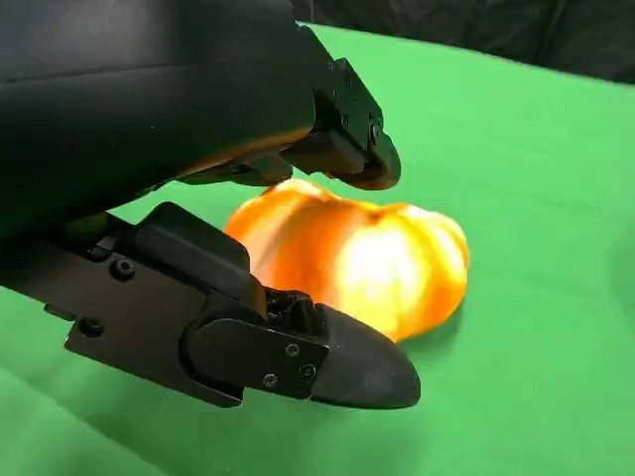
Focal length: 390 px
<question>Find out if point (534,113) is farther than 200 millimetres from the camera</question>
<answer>yes</answer>
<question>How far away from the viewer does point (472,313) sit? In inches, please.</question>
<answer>approx. 7 inches</answer>
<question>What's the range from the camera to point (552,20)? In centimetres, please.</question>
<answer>approx. 76 centimetres</answer>
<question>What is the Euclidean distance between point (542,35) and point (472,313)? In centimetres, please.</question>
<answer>approx. 85 centimetres</answer>
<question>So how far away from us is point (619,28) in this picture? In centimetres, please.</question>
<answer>approx. 72 centimetres</answer>
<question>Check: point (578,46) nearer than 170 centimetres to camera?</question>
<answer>yes</answer>
